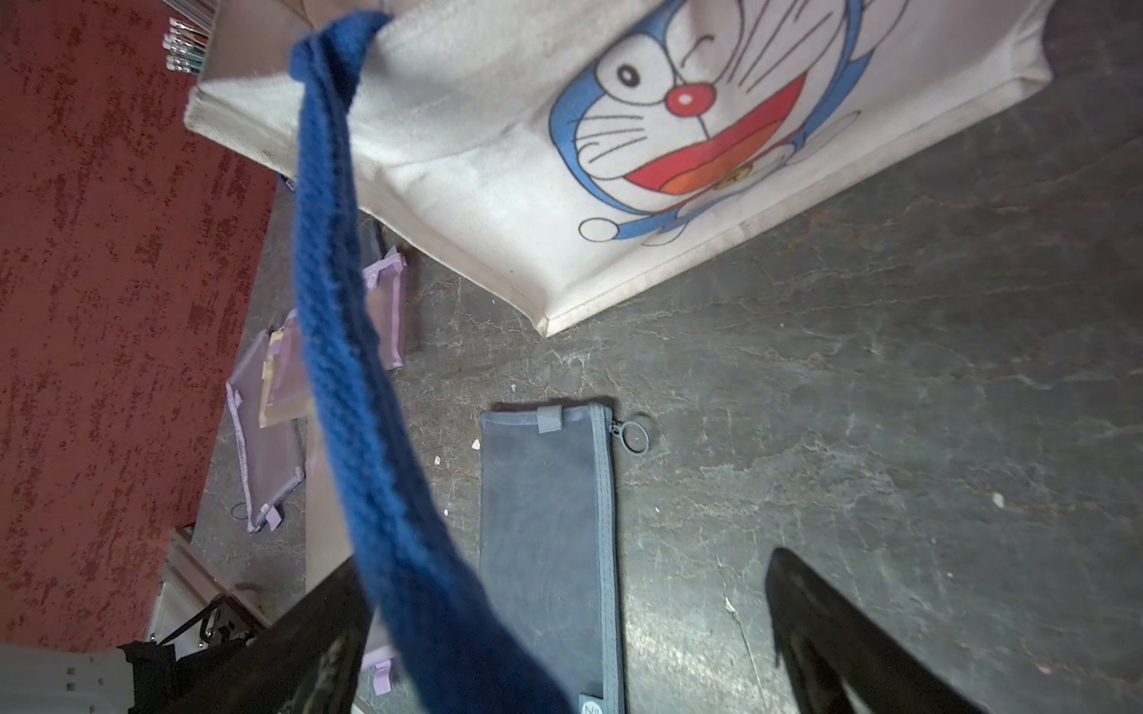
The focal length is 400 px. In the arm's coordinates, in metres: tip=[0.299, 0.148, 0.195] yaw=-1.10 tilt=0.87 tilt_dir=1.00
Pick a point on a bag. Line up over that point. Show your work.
Bag: at (573, 154)
Where the gripper would land: (718, 507)
Gap right in the picture ~ -0.021 m
Gap up in the picture ~ 0.146 m
Picture right, in the arm's axes = (cos(yaw), sin(yaw)) = (cos(-1.10), sin(-1.10)) = (0.454, -0.891)
Picture up, in the arm's axes = (-sin(yaw), cos(yaw)) = (0.891, 0.454)
Move = gap right * picture right + gap up * picture up = -0.021 * (0.454, -0.891) + 0.146 * (0.891, 0.454) = (0.121, 0.085) m
New position = tip + move = (0.299, 0.148) + (0.121, 0.085) = (0.420, 0.233) m
Length of the move = sqrt(0.121**2 + 0.085**2) = 0.148 m
Already lined up (within 0.02 m)? 0.148 >= 0.02, so no
